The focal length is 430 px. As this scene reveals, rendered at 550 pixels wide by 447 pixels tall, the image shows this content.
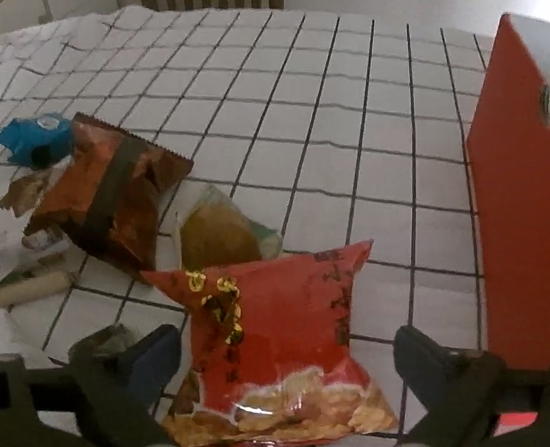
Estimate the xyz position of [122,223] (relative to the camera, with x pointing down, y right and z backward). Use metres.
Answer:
(0.000, -0.082, -0.222)

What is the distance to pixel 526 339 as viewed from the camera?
149 mm

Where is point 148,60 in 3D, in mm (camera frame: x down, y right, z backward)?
(-163, -127, -396)

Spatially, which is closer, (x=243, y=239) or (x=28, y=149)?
(x=243, y=239)

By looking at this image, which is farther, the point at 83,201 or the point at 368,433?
the point at 83,201

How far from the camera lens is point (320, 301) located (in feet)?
0.500

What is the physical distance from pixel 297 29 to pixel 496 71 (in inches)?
9.87

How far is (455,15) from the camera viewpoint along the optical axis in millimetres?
953

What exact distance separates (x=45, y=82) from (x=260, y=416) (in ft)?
1.353

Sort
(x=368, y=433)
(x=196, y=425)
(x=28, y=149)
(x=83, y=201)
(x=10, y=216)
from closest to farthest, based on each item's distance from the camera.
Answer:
1. (x=196, y=425)
2. (x=368, y=433)
3. (x=83, y=201)
4. (x=10, y=216)
5. (x=28, y=149)

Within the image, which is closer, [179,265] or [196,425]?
[196,425]

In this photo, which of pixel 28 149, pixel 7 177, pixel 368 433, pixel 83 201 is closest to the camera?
pixel 368 433

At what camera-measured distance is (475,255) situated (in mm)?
229

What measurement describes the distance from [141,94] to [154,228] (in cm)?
17.1

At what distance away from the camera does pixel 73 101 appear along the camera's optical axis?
36.3cm

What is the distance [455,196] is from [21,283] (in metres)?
0.275

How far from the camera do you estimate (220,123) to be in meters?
0.319

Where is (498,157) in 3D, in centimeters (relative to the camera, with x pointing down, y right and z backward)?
(-3.7, 12.5, -21.6)

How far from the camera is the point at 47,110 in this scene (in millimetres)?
359

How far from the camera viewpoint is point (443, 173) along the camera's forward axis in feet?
0.891

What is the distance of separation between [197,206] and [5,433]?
0.185 metres

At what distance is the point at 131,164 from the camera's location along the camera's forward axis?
0.229 metres

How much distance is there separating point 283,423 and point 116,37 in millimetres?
454
